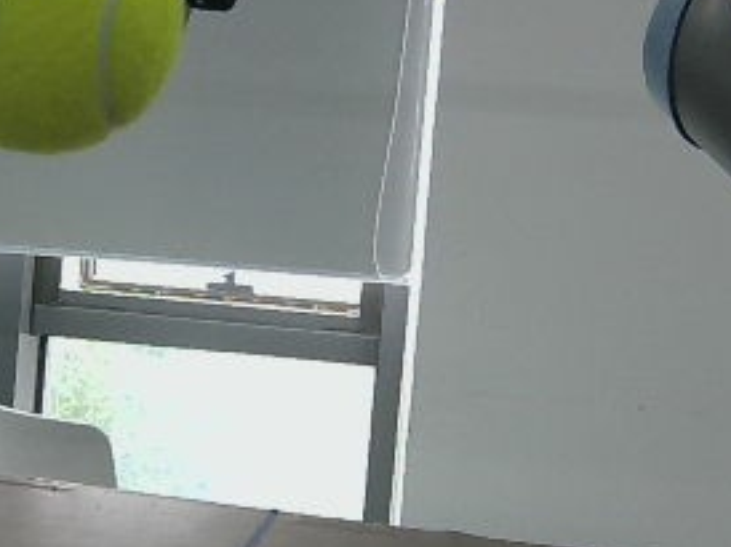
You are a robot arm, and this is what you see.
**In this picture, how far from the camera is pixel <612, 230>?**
Around 2.423 m.

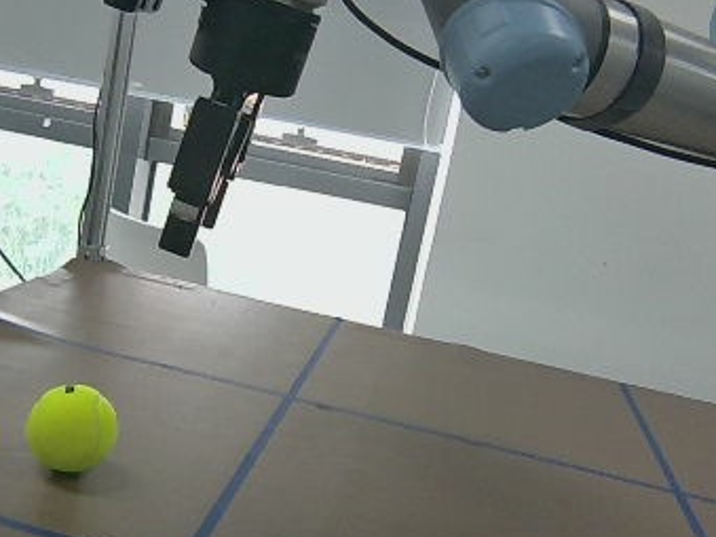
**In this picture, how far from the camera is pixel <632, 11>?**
Around 0.645 m.

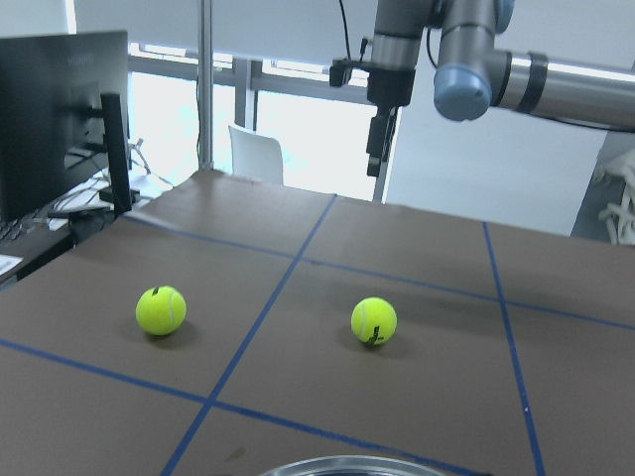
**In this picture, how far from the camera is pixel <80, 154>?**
Around 1.023 m.

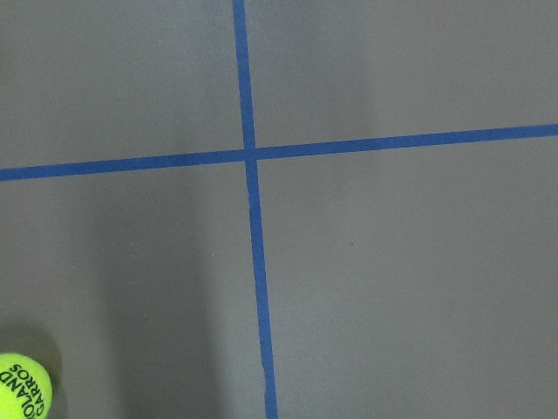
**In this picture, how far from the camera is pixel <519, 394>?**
Around 0.354 m.

